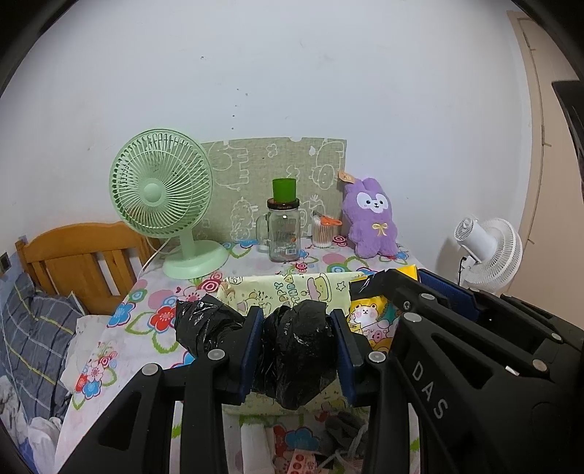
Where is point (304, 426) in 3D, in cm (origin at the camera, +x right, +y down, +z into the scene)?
(1.1, 19.2, 19.8)

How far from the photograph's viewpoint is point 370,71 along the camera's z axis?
444 mm

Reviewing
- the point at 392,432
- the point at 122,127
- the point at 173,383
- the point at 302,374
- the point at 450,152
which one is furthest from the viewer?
the point at 450,152

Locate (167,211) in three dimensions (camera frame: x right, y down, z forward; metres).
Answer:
(-0.227, -0.077, 0.351)

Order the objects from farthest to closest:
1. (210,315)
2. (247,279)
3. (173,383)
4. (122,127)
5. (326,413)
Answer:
(122,127)
(247,279)
(326,413)
(210,315)
(173,383)

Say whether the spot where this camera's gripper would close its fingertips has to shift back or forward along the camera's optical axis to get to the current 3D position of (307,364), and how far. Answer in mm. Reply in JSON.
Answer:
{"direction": "back", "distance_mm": 42}

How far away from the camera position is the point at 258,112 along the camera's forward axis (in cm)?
48.1

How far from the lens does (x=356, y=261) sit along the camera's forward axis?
0.52 meters

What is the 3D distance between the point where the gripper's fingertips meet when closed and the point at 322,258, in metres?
0.41

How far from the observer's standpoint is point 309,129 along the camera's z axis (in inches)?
20.50

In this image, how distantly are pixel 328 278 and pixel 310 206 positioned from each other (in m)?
0.36

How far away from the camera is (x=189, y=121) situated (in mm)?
461

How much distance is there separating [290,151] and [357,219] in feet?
0.81

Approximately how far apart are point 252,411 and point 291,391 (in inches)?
5.96

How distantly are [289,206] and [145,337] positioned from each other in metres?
0.38

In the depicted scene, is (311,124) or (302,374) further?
(311,124)

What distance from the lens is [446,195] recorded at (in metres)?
0.65

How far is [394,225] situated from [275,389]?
1.784 feet

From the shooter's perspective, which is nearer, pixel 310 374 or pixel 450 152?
pixel 310 374

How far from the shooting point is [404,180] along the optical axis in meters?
0.61

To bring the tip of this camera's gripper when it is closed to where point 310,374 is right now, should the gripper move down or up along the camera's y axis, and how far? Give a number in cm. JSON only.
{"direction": "down", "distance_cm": 1.8}

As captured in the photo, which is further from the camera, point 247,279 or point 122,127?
point 122,127

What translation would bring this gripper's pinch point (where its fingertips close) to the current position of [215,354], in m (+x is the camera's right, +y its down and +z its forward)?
(-0.028, 0.001, -0.059)

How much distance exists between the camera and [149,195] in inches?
12.59

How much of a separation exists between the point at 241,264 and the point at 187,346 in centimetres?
42.0

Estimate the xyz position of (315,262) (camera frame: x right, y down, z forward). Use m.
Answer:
(0.049, 0.018, 0.520)

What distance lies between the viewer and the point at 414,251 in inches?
29.13
